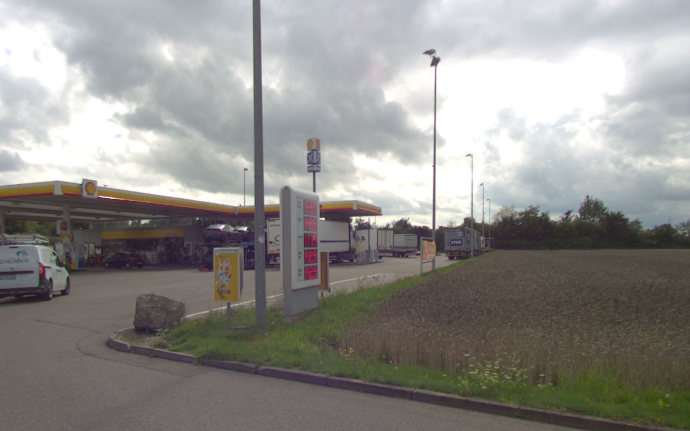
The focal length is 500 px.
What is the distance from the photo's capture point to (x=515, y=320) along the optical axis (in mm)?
8133

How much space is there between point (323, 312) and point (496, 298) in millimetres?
3577

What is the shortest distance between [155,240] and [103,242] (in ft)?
25.2

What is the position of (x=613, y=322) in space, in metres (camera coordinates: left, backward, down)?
(-4.23, -8.32, 1.67)

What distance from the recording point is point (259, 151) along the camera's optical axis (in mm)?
8594

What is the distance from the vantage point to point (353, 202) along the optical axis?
46.0 m

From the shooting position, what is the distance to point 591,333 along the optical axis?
6.98 meters

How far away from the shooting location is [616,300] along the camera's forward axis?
9974mm

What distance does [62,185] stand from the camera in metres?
29.4

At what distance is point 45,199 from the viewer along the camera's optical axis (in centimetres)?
3109

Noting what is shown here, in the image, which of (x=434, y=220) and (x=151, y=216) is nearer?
(x=434, y=220)

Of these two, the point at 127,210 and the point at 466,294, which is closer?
the point at 466,294

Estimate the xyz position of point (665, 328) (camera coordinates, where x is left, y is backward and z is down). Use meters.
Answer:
(-4.30, -7.17, 1.51)

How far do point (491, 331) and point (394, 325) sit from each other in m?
1.52

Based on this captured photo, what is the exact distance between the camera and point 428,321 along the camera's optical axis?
27.6 ft

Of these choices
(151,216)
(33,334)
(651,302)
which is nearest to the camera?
(33,334)

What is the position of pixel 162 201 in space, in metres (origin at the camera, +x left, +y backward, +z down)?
(14.54, -38.60, -1.11)

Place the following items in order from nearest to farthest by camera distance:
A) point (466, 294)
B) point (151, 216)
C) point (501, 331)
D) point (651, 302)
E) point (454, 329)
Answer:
point (501, 331) < point (454, 329) < point (651, 302) < point (466, 294) < point (151, 216)

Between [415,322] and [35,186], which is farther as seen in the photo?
[35,186]

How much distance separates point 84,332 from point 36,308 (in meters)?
5.44

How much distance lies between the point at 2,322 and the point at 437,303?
31.2 ft

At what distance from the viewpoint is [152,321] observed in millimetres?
8429

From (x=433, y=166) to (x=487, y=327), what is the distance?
2240 cm
